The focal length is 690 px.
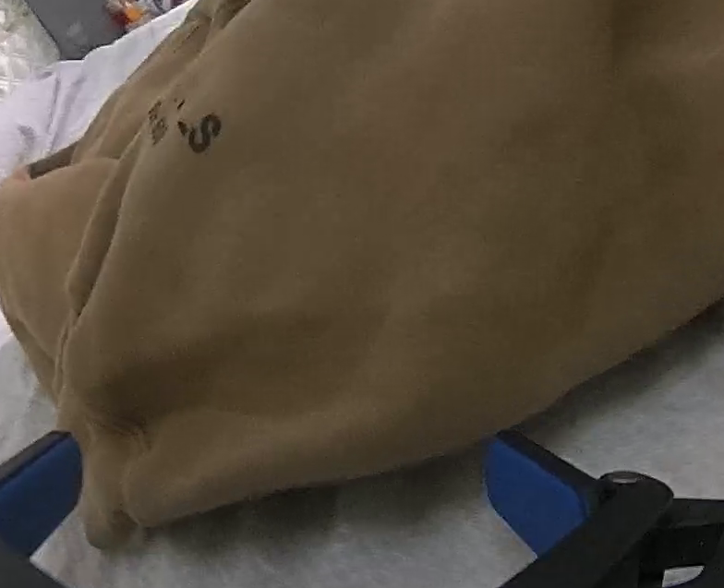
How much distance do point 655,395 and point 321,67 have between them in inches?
5.32

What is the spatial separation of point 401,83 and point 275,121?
41 millimetres

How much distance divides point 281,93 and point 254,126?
1.3 cm

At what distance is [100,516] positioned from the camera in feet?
0.749

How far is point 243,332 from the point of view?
20.6 cm

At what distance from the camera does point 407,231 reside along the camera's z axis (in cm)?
18.3

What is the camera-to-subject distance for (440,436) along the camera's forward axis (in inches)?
6.97

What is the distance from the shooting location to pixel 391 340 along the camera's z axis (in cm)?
18.4

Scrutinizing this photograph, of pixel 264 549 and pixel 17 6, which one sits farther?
pixel 17 6

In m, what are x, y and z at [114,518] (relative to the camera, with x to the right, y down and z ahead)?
(-0.088, 0.082, 0.227)

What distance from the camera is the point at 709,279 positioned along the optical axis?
6.52 inches

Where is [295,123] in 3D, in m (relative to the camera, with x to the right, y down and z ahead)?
(-0.019, -0.051, 0.199)

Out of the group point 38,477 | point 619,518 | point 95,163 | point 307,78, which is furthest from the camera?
point 95,163

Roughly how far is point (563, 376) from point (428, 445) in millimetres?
40

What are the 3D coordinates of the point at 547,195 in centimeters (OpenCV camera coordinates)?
(4.8, -2.5, 17.1)

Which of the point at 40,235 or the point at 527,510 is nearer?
the point at 527,510

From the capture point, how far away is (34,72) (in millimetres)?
1164

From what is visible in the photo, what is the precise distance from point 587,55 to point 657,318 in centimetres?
7.1

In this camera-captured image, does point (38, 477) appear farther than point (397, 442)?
No

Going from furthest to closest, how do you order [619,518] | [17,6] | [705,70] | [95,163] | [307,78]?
[17,6]
[95,163]
[307,78]
[705,70]
[619,518]

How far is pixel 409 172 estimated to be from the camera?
18.3 cm

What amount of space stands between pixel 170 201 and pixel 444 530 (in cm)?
13.3

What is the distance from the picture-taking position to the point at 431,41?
18.3 centimetres
